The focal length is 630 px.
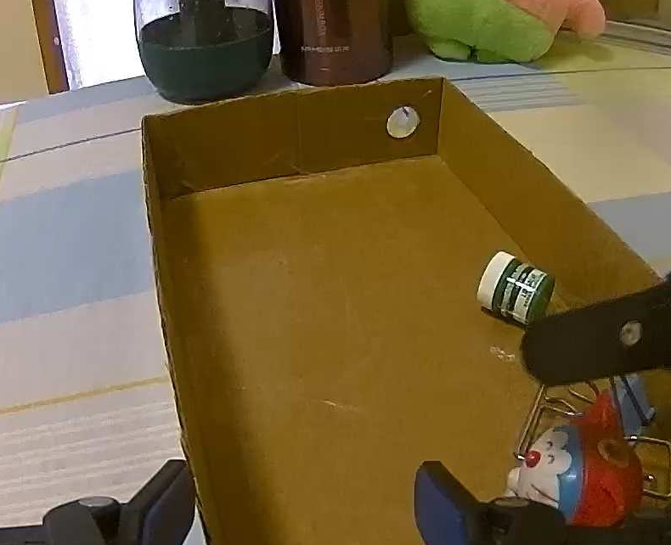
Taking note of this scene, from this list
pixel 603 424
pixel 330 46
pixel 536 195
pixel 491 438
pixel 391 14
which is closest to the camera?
pixel 603 424

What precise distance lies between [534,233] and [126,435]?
0.812ft

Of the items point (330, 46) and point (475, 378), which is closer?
point (475, 378)

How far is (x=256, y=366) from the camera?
305 millimetres

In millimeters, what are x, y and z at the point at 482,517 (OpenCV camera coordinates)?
(26, 43, 104)

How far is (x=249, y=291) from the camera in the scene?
0.35 metres

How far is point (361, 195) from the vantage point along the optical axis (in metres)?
0.42

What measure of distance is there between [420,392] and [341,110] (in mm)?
218

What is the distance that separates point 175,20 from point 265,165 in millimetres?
189

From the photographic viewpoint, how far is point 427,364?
304 millimetres

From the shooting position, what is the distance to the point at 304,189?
0.43 m

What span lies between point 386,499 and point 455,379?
7.4cm

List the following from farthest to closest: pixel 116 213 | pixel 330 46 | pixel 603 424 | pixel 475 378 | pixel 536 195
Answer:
1. pixel 330 46
2. pixel 116 213
3. pixel 536 195
4. pixel 475 378
5. pixel 603 424

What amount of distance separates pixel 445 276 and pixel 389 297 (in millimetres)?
37

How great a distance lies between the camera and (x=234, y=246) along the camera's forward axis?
379 millimetres

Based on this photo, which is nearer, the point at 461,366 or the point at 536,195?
the point at 461,366

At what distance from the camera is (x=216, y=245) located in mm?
381

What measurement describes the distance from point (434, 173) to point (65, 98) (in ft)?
1.25

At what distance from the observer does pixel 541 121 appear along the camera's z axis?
0.51m

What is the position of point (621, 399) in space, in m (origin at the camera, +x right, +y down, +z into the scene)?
(0.131, 0.056, 0.264)

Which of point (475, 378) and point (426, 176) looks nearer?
point (475, 378)

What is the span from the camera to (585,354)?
0.502 feet

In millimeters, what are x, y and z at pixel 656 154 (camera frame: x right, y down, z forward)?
(262, -100, 465)
